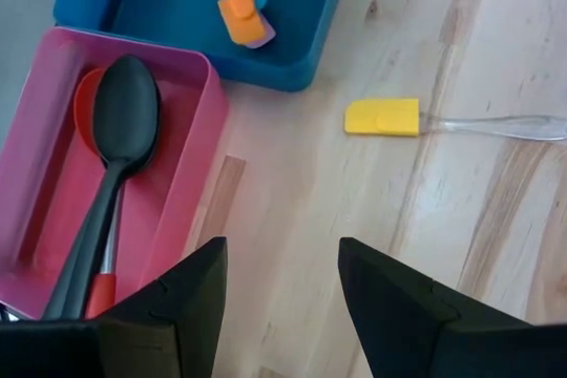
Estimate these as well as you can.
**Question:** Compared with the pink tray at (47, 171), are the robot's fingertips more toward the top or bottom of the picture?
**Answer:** The robot's fingertips are closer to the bottom edge than the pink tray at (47, 171).

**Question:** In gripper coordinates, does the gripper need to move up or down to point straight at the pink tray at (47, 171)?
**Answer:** The gripper should go down.

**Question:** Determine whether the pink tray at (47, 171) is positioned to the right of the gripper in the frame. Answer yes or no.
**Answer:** No.

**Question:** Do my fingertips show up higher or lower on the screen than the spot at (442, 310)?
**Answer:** In the 2D image, the fingertips appear higher than the spot at (442, 310).

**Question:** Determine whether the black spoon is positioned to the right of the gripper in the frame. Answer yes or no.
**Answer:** No.

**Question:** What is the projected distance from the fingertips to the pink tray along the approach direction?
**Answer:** The pink tray: 25.3 centimeters.

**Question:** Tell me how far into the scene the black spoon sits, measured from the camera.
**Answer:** The depth is 31.7 centimeters.

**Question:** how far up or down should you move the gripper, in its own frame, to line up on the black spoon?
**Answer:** It's 3.3 centimeters up.

